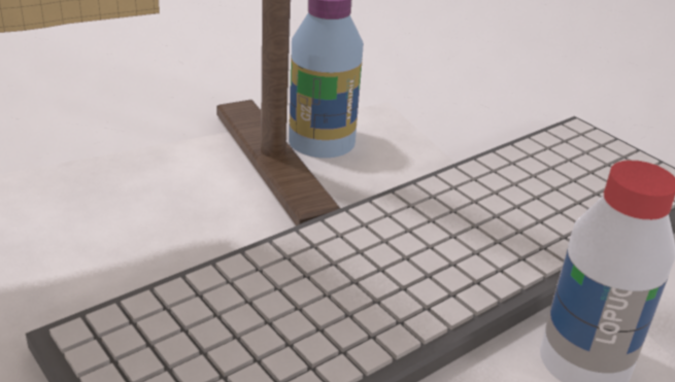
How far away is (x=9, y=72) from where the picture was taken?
66.4 cm

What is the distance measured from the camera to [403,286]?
44.3cm

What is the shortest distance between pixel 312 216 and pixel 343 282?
0.073 metres

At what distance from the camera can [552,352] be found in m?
0.412

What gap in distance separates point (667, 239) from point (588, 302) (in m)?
0.046

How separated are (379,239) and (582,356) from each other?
5.41 inches

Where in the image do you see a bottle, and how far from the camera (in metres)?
(325, 75), 0.543 metres

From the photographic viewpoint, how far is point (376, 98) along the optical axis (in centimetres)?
66.5

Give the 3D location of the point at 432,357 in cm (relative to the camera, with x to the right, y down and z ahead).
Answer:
(4.8, 8.4, 40.3)

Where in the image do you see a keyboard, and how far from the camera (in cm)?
[345,296], 43.2 cm

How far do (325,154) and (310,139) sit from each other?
0.016 metres

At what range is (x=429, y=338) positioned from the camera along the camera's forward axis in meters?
0.409

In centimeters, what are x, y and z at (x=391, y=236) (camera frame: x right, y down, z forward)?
(3.2, 2.7, 47.9)

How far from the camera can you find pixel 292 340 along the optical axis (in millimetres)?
403

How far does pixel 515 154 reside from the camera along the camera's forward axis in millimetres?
567

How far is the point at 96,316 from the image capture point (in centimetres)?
40.7
